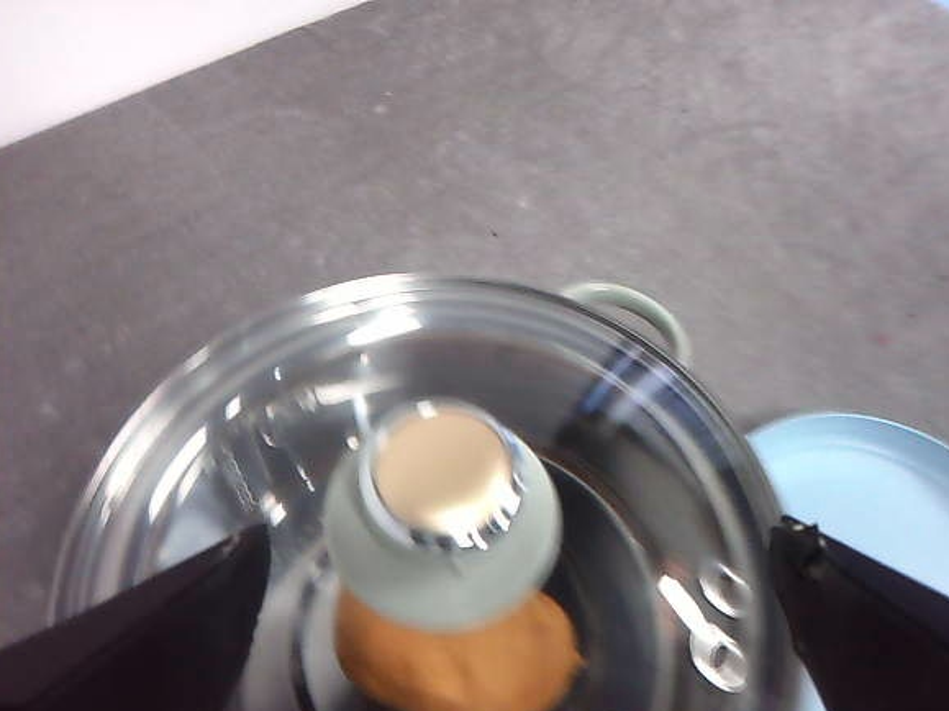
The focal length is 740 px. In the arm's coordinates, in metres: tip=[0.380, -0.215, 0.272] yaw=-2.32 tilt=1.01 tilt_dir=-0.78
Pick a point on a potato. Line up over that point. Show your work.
Potato: at (459, 661)
Where the gripper would land: below the image
Error right in the image: about -0.016 m
Error up in the image: about 0.027 m
Image right, in the arm's axes = (cos(yaw), sin(yaw)) = (cos(-2.32), sin(-2.32)) = (-0.681, -0.732)
Image up, in the arm's axes = (-sin(yaw), cos(yaw)) = (0.732, -0.681)
Move = error right * image right + error up * image up = -0.016 * (-0.681, -0.732) + 0.027 * (0.732, -0.681) = (0.031, -0.007) m
Goal = tip + move = (0.380, -0.215) + (0.031, -0.007) = (0.411, -0.222) m
Distance to move = sqrt(0.031^2 + (-0.007)^2) = 0.032 m
Lined up to begin with (within 0.02 m)? 0.032 >= 0.02, so no
